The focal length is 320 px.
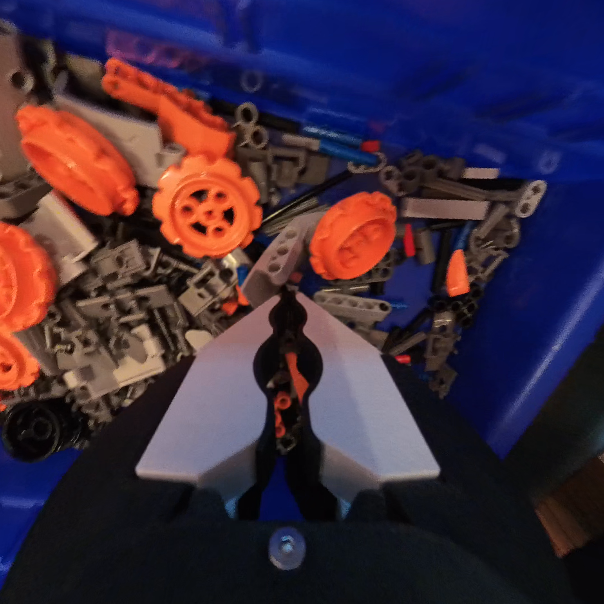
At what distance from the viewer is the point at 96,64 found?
11.0 cm

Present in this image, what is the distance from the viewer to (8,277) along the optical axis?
0.113 metres

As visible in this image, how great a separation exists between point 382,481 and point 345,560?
0.061 ft

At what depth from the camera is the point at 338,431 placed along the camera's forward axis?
70mm

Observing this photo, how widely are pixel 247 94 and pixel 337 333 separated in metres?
0.090

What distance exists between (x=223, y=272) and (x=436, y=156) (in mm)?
104

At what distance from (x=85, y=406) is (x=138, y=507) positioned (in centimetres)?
13.1

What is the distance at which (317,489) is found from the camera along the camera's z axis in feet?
0.578

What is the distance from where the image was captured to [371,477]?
0.061 meters

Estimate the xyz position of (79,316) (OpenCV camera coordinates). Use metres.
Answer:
(-0.099, 0.007, 0.137)

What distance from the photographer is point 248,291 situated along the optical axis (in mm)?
124

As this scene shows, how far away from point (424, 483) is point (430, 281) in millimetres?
125

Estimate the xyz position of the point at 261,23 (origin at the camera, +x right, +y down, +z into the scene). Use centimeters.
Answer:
(-0.9, -5.9, 7.3)

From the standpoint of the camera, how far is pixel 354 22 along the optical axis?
0.067 meters

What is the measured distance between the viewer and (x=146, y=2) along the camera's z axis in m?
0.075

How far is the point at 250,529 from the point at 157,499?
0.020 metres

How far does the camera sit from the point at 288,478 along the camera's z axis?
0.598ft

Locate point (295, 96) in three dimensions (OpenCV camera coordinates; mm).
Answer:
(-2, -67, 111)

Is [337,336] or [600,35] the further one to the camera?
[337,336]
